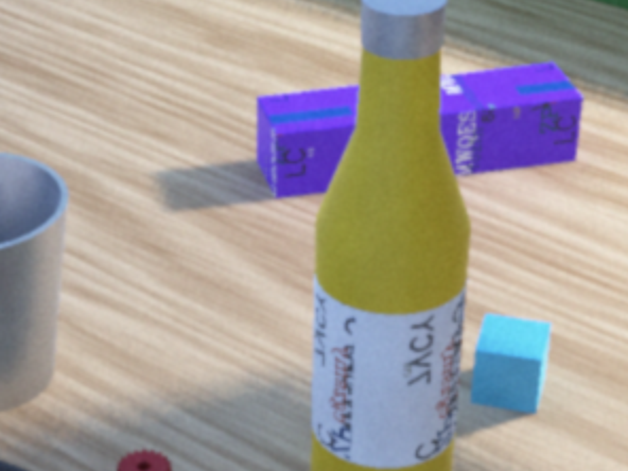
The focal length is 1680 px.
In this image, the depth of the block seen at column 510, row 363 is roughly 76.8 centimetres.
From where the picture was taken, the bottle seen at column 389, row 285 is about 63.5 centimetres away.
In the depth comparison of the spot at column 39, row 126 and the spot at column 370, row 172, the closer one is the spot at column 370, row 172.
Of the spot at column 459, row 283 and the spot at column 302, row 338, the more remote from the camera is the spot at column 302, row 338.
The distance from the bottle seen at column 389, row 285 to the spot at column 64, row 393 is 21.7 centimetres.
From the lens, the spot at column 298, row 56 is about 109.7 centimetres away.
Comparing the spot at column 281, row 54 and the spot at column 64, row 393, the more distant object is the spot at column 281, row 54.
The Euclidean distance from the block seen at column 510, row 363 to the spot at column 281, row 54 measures 39.1 centimetres.
